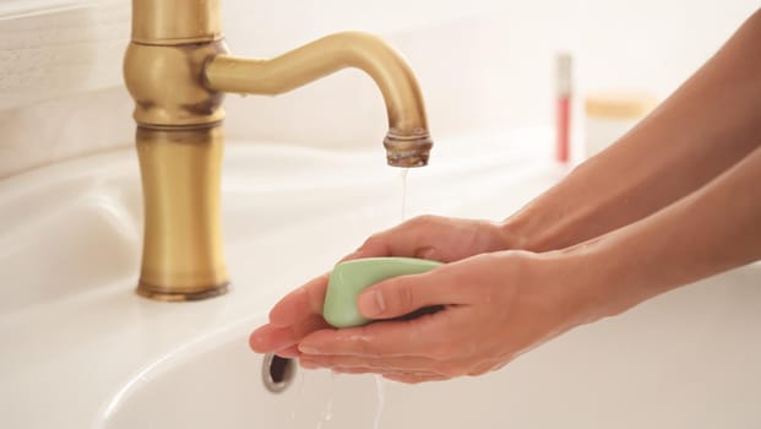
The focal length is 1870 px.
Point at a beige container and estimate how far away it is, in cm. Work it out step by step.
Location: (612, 118)
Edge pixels: (585, 139), (643, 93)
Size in the image = sqrt((643 - 585)**2 + (139 - 93)**2) = 74 px
Actual size ~ 6.7 cm
Distance = focal length * actual size / size in the image = 1870 * 6.7 / 74 = 169.3 cm
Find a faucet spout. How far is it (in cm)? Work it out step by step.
Location: (330, 61)
Edge pixels: (215, 56), (423, 108)
Size in the image = sqrt((423 - 215)**2 + (108 - 56)**2) = 214 px
Actual size ~ 13.8 cm
Distance = focal length * actual size / size in the image = 1870 * 13.8 / 214 = 120.6 cm
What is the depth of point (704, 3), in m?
1.967
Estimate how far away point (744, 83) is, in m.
1.245
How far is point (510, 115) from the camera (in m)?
1.967
